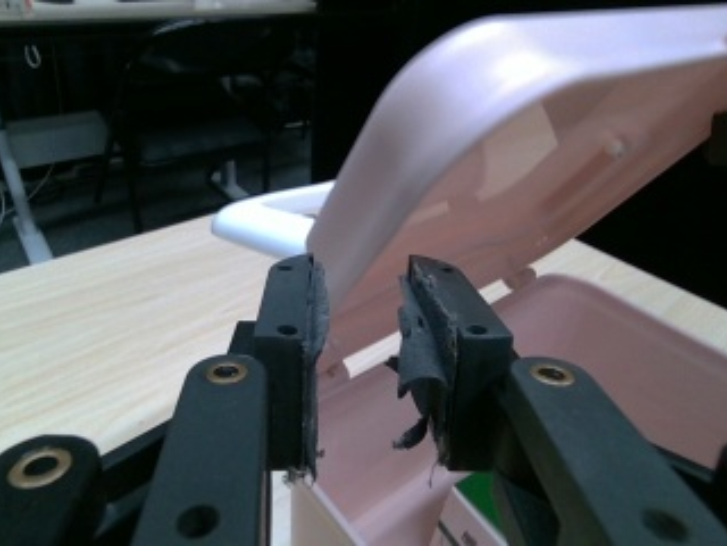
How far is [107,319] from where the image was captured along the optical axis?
41.4cm

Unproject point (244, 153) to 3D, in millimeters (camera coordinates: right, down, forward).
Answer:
(-340, -338, 1373)

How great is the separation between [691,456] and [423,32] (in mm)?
1300

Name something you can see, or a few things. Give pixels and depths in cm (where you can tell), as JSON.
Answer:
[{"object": "green card", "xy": [480, 492], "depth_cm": 23.7}, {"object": "pink lid", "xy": [546, 149]}]

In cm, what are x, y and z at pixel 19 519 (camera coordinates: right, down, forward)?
(-3.4, 2.5, 4.6)

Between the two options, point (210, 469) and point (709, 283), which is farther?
point (709, 283)

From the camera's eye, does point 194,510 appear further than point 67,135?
No

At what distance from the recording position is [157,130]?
1.276m

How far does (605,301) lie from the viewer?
0.302 metres

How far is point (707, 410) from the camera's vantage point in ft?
0.910

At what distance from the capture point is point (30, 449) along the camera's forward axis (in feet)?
0.177

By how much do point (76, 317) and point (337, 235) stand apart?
39.6 centimetres

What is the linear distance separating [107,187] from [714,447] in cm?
203.8

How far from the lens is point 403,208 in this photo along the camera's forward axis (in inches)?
3.56

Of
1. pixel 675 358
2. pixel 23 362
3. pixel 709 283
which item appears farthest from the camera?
pixel 709 283

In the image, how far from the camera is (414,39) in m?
1.378

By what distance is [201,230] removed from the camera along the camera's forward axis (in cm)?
55.0
